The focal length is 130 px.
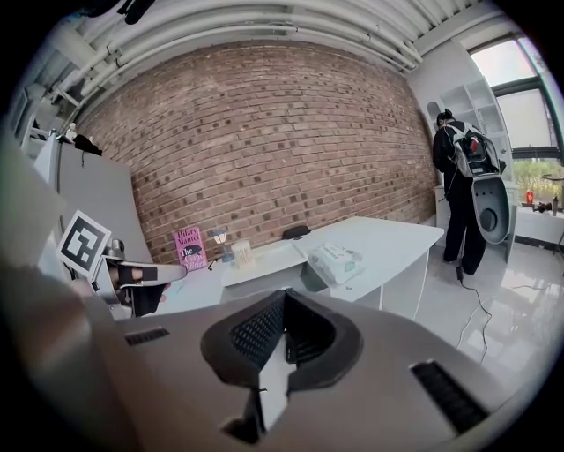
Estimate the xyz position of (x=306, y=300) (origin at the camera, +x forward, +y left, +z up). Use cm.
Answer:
(8.6, -1.4, -5.3)

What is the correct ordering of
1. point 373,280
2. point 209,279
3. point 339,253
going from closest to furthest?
point 373,280 → point 339,253 → point 209,279

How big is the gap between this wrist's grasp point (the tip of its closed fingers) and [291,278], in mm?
280

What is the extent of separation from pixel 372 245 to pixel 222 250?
0.792m

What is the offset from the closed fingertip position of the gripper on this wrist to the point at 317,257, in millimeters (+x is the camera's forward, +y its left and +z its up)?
(287, -103, -45)

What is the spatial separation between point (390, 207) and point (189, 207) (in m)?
1.559

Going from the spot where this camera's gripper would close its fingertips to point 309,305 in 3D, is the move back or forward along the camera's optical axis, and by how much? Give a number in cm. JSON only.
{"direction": "back", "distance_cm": 2.8}

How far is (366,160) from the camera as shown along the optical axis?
908 millimetres

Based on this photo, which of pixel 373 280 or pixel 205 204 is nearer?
pixel 373 280

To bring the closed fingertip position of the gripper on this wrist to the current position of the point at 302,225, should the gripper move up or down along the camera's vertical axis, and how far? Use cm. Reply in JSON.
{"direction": "up", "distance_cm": 5.0}

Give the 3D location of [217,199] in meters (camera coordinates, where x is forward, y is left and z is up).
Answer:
(0.732, 0.407, 0.148)

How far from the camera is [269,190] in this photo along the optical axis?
0.789 m

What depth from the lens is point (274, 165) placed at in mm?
776

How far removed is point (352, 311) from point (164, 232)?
102.2 cm

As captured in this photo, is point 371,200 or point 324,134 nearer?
point 324,134

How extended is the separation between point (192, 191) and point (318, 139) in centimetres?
87.7

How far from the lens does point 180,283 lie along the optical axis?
1.723 feet

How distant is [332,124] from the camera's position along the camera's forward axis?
2.675ft

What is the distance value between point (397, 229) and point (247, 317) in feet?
2.196

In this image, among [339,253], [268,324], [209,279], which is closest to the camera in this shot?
[268,324]

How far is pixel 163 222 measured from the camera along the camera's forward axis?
2.200 ft

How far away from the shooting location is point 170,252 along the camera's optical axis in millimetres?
703

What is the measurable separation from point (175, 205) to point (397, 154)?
186.7 centimetres

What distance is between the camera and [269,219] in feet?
2.665

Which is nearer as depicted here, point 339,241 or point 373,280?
point 373,280

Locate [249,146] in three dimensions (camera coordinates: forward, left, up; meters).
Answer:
(0.729, 0.219, 0.474)

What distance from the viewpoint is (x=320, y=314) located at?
68mm
